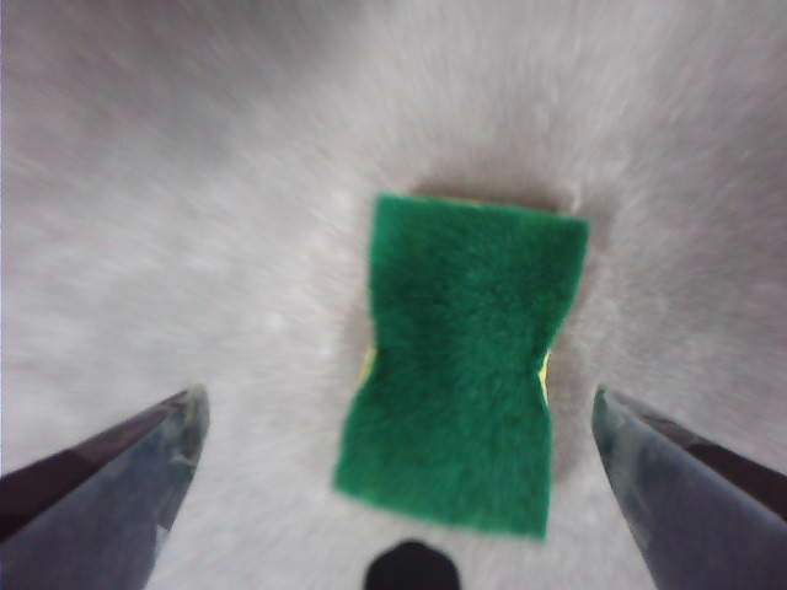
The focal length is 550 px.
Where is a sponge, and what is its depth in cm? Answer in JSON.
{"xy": [461, 357], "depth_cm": 17.1}
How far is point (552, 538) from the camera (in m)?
0.196
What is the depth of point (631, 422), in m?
0.114
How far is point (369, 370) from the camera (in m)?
0.178
